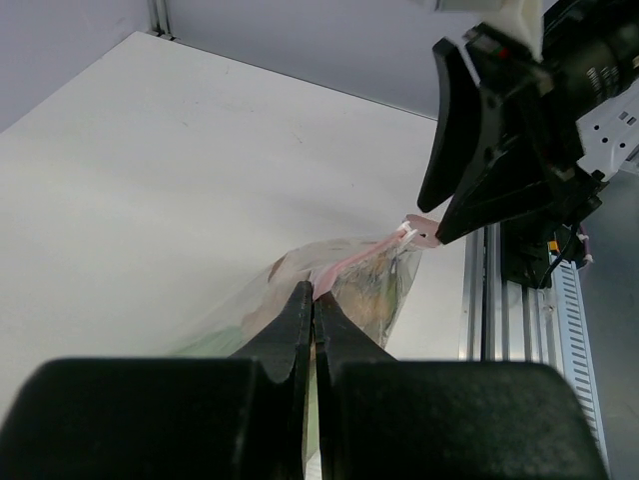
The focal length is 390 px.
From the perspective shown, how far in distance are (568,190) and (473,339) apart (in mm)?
291

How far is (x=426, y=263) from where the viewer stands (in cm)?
54.3

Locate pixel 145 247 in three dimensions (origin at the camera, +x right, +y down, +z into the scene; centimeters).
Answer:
(-22.1, 0.5, 48.8)

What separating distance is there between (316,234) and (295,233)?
0.03 meters

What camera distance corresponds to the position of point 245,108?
685mm

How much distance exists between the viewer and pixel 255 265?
1.635 feet

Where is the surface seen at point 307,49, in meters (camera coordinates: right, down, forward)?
(-0.029, -0.398, 0.795)

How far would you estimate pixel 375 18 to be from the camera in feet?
2.35

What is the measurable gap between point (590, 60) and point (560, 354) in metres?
0.40

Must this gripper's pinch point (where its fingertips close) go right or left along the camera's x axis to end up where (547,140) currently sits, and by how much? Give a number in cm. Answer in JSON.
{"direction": "right", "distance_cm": 13.1}

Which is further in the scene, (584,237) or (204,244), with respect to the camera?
(584,237)

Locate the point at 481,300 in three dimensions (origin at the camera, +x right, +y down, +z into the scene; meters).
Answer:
(0.217, 0.076, 0.522)

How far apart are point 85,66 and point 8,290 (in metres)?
0.45

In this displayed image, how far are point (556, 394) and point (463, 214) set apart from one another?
0.25 metres

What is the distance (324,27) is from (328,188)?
36.9cm

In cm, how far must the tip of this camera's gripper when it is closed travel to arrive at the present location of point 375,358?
7.3

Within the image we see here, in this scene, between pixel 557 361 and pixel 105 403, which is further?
pixel 557 361

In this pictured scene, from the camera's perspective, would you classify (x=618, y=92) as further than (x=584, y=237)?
No

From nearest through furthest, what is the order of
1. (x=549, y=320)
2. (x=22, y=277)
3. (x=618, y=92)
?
1. (x=618, y=92)
2. (x=22, y=277)
3. (x=549, y=320)

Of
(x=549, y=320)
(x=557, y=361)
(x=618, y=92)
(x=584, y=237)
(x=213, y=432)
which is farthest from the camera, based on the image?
(x=584, y=237)

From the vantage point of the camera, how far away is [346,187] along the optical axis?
0.61m

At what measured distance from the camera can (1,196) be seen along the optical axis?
0.50 metres

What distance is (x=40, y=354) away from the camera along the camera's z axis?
394 mm

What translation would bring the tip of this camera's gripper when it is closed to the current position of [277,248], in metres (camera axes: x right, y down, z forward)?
(-0.056, -0.013, 0.369)

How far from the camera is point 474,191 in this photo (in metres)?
0.25

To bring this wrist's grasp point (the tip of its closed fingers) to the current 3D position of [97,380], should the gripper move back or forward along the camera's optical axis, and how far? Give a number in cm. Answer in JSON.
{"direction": "back", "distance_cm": 11.7}

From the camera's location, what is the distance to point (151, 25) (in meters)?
0.82
